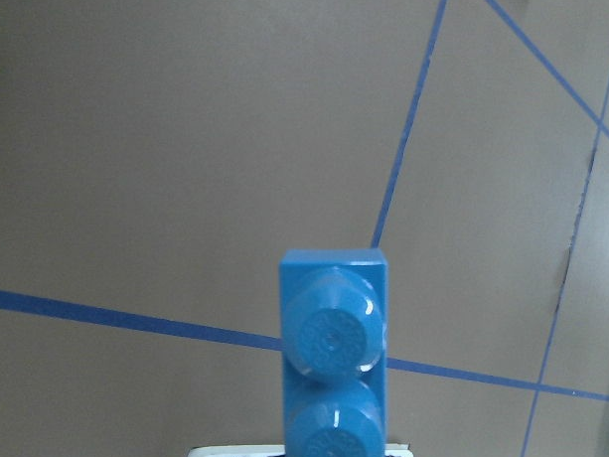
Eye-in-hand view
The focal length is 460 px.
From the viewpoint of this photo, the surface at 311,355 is 6 inches away.
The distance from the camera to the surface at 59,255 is 11 inches.
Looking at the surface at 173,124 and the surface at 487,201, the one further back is the surface at 487,201.
